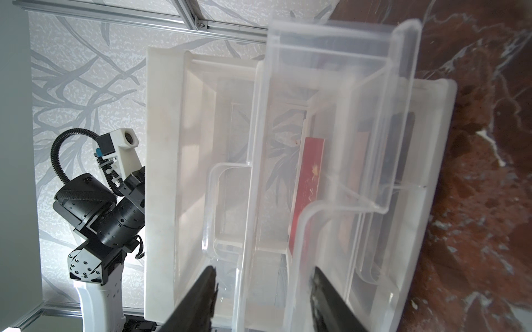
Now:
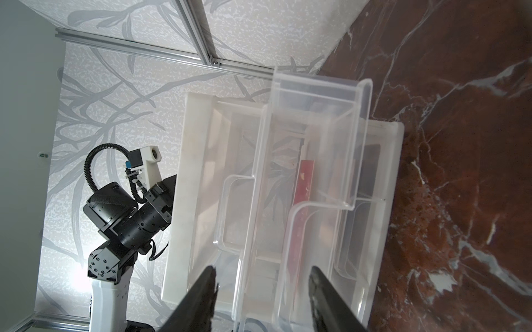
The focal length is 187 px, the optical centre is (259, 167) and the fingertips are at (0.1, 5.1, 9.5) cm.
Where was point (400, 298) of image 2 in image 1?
[452, 327]
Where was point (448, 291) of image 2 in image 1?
out of view
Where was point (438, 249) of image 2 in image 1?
[531, 271]
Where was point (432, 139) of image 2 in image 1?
[526, 92]
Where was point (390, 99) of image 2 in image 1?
[437, 40]
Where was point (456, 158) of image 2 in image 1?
out of view
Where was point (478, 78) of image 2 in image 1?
out of view
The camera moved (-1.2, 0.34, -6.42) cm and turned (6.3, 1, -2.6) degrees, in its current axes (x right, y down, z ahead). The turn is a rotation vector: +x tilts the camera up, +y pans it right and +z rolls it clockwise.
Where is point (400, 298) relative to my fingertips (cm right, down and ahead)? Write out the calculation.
Same point in image 1: (452, 327)
Lens distortion: small
With the camera's turn undone = (452, 327) rotated by (-6.3, -1, 2.6) degrees = (458, 373)
Parallax in y = 373 - 298 = 75 px
Pixels from centre = 373 - 167 = 206 px
Depth = (focal length × move down - pixels from centre × move ahead) / parallax = (187 × 0.34 - 206 × (-6.42)) / 75 = (63.58 - (-1322.52)) / 75 = 1386.1 / 75 = 18.5 cm
Right of the camera ≈ 14.0 cm
Down from the camera ≈ 12.2 cm
From the fingertips = (right, down, depth) - fingertips = (14.0, 12.2, 18.5) - (0.1, 5.1, 9.5) = (13.9, 7.1, 9.0) cm
Between the fingers? no
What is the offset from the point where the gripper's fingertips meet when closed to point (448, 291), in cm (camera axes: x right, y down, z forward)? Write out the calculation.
Same point in image 1: out of view, so can't triangulate
Depth ≈ 14.6 cm
Right of the camera ≈ 14.8 cm
Down from the camera ≈ 9.1 cm
From the fingertips = (right, down, depth) - fingertips = (14.8, 9.1, 14.6) - (0.1, 5.1, 9.5) = (14.7, 4.0, 5.1) cm
Between the fingers? no
